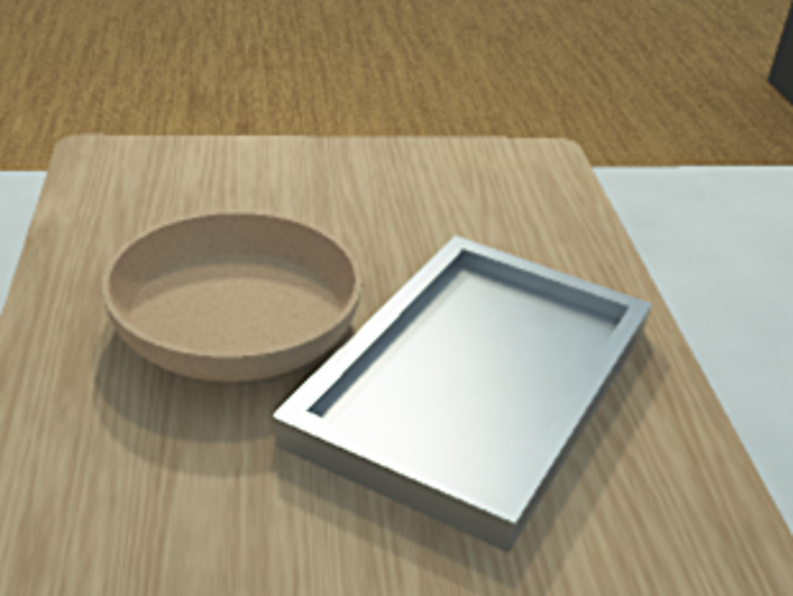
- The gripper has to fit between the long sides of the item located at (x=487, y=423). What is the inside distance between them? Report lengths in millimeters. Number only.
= 93
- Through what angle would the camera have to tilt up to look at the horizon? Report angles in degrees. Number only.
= 36
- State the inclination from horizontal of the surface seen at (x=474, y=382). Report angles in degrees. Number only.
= 0
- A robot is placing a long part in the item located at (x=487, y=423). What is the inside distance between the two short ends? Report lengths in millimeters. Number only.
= 153
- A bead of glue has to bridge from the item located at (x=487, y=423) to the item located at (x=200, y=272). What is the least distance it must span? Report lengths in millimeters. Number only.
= 6
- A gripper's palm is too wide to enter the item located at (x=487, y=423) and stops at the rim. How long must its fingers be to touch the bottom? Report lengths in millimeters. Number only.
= 9
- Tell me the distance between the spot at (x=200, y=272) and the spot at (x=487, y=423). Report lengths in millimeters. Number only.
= 177
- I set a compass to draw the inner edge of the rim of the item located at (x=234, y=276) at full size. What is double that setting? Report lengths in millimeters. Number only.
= 116
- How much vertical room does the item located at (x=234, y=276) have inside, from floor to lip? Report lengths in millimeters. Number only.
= 20
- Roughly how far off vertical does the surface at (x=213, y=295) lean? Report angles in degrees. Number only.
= 90
